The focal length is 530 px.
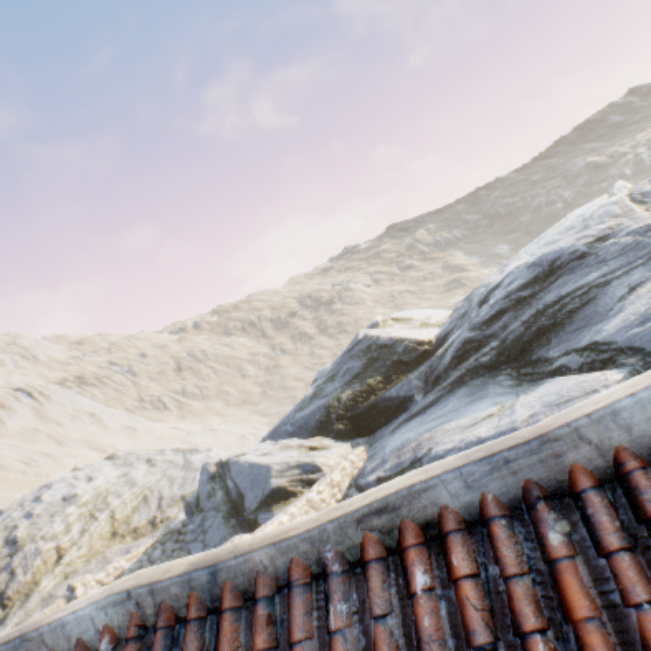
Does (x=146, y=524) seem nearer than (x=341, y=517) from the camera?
No

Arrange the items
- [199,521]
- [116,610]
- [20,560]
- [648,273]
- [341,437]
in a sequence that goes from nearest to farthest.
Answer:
[116,610] < [648,273] < [199,521] < [341,437] < [20,560]

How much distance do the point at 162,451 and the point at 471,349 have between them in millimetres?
21902

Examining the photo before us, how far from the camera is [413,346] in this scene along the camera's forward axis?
941 inches

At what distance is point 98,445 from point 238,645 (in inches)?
3222

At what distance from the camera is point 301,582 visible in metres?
2.51

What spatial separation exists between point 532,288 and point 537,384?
4.36 m

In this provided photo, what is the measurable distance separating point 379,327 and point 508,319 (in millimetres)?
8991

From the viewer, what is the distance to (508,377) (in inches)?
655

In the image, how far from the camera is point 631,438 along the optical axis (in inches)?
80.7

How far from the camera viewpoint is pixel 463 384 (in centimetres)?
1844

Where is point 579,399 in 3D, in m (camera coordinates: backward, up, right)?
(-11.89, -1.59, 5.74)

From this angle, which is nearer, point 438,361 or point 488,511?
point 488,511

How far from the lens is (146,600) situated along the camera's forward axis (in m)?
2.88

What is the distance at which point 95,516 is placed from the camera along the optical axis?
27.7m

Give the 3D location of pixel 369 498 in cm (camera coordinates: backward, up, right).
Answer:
(-252, -76, 21)

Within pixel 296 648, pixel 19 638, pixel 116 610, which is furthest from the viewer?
pixel 19 638

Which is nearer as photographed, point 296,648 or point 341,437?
point 296,648

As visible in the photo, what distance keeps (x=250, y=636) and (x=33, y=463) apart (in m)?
70.4

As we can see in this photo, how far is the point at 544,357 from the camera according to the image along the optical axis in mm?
15741

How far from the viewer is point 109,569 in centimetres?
2113

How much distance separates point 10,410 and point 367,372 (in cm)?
7491

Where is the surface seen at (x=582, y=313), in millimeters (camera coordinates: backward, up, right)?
(-15573, 433, 7774)
